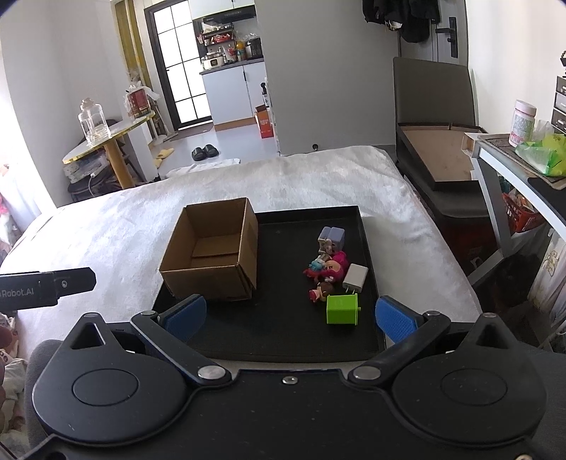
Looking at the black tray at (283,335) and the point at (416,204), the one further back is the point at (416,204).
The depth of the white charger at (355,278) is 45.8 cm.
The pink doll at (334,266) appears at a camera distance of 46.6 cm.
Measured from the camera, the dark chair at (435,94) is 81.1 cm away.
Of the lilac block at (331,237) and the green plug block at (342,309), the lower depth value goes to the green plug block.
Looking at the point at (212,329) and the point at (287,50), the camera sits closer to the point at (212,329).
